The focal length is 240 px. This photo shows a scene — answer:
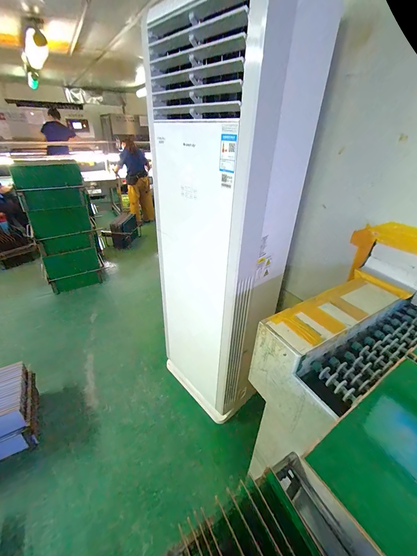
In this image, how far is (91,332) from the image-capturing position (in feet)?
6.705

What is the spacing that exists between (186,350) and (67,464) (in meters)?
0.851

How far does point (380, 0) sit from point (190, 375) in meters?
1.924

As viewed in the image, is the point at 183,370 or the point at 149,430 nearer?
the point at 149,430

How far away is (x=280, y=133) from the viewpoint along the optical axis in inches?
28.08

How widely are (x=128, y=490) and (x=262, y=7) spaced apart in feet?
6.003

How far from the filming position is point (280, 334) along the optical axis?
0.644 meters

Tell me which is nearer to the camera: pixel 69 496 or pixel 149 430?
pixel 69 496

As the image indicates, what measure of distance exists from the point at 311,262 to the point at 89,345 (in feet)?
5.733

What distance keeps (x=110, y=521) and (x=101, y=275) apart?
1.938 meters

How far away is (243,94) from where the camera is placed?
24.30 inches

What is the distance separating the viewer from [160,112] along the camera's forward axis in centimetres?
87.1

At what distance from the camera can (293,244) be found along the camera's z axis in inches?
46.23

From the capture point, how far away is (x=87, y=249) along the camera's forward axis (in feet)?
7.819

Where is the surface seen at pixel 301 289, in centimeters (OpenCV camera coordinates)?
(44.2, 5.2, 118.3)

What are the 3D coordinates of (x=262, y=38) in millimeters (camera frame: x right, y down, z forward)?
(126, -570, 555)

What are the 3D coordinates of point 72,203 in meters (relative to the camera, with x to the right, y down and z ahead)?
(-1.283, -0.697, 2.185)

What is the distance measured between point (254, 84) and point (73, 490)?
1.786m

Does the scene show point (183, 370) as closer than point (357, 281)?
No

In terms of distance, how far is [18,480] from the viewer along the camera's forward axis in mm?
1161

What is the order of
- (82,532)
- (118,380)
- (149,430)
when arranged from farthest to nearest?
1. (118,380)
2. (149,430)
3. (82,532)

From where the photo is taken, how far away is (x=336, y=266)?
104.5 centimetres

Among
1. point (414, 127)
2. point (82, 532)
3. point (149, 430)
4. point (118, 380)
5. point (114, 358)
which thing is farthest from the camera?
point (114, 358)
